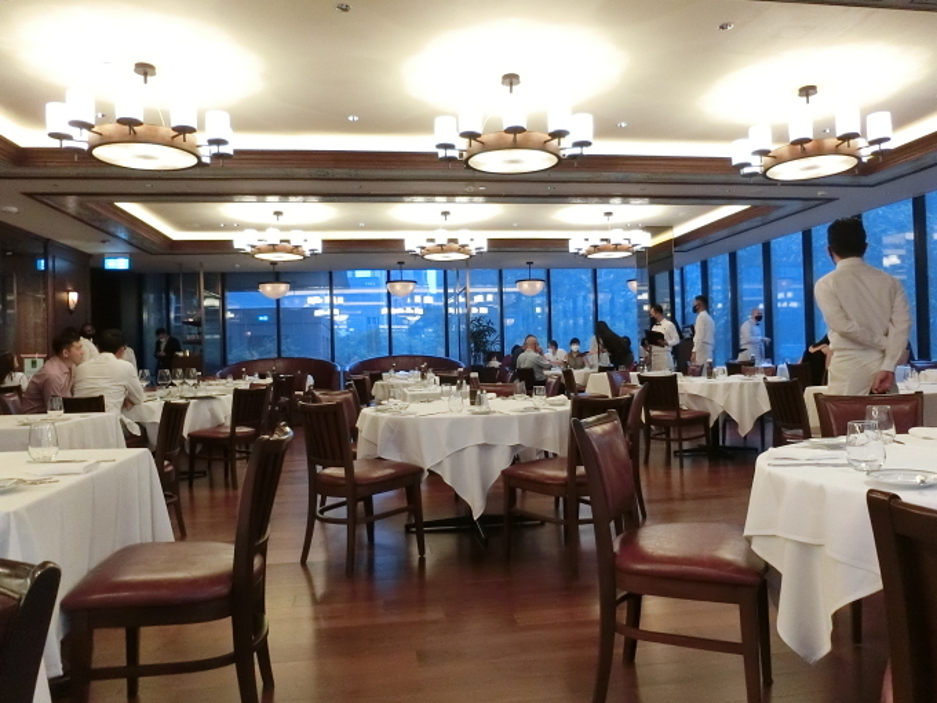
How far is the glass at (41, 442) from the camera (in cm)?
229.0
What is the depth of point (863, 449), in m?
1.661
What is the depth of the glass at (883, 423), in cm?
220.0
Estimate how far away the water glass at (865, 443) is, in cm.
171.0
